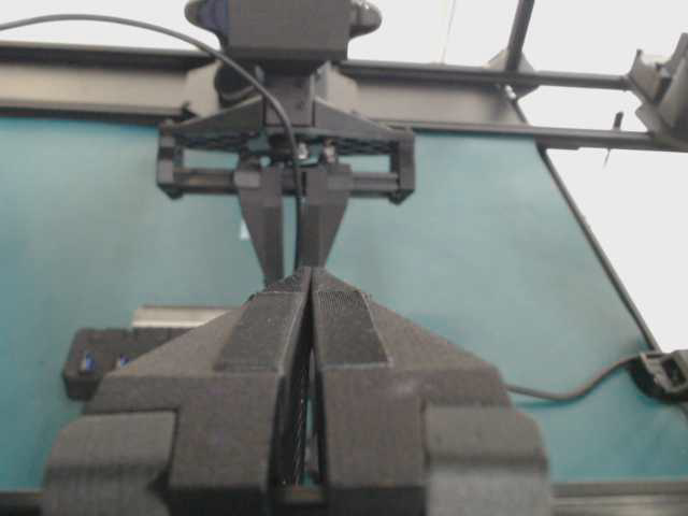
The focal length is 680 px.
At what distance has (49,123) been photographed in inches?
29.65

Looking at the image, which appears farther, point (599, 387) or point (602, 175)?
point (602, 175)

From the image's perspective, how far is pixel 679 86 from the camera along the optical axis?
0.828 meters

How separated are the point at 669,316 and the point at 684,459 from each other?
0.155 meters

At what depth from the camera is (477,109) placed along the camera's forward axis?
87.4 centimetres

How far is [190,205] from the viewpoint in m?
0.651

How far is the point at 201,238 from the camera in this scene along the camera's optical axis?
0.614 metres

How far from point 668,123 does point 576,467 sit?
1.852 feet

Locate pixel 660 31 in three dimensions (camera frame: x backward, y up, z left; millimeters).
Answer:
(-1267, 414, -614)

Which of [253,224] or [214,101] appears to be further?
[214,101]

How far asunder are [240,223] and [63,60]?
42.5cm

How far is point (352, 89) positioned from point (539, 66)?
0.337 metres

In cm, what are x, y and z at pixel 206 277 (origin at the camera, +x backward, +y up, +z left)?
(-57.2, -2.0, 10.4)

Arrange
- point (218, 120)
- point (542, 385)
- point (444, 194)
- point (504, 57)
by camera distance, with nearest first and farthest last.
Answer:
point (218, 120) → point (542, 385) → point (444, 194) → point (504, 57)

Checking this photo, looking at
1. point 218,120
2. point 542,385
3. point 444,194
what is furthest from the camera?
point 444,194

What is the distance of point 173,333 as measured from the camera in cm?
44.5

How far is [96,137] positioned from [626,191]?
0.577 metres

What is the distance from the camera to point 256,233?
370 millimetres

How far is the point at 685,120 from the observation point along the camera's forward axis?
2.736 ft

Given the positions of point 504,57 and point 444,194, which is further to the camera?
point 504,57

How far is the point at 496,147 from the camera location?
31.16 inches

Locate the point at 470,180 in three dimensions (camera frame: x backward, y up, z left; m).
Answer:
(-0.730, 0.079, -0.148)

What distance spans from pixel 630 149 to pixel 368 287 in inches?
17.14
